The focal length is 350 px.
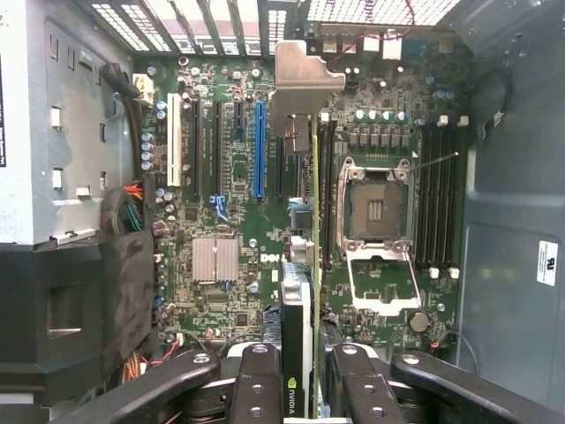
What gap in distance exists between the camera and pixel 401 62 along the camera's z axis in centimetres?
33.6

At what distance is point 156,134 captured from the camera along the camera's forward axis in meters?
0.336

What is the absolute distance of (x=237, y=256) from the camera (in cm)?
34.4

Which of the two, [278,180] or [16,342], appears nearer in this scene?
[16,342]

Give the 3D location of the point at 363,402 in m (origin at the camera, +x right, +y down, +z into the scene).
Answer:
(0.019, 0.042, 0.078)

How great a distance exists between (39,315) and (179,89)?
228mm

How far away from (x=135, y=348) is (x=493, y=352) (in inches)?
12.28

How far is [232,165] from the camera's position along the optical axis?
0.341 meters

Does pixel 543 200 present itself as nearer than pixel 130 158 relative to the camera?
Yes

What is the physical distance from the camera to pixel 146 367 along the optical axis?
314 millimetres

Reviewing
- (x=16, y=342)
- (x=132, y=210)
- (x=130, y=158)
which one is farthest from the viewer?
(x=130, y=158)

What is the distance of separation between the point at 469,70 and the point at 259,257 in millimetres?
278

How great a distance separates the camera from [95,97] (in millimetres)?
266

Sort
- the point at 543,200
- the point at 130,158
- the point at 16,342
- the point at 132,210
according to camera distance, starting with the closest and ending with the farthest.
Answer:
the point at 16,342 < the point at 543,200 < the point at 132,210 < the point at 130,158

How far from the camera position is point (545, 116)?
0.825ft

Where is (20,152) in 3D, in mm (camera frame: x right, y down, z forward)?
(-148, -36, 194)

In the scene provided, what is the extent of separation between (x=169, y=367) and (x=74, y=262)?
15.5 cm

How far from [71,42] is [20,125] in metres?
0.076

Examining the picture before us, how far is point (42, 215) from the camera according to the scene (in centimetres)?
20.6

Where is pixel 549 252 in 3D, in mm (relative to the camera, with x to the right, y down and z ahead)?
(189, 25, 242)

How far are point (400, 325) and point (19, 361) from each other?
0.319m

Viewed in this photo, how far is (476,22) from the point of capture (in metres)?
0.264

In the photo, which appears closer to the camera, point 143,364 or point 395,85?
point 143,364
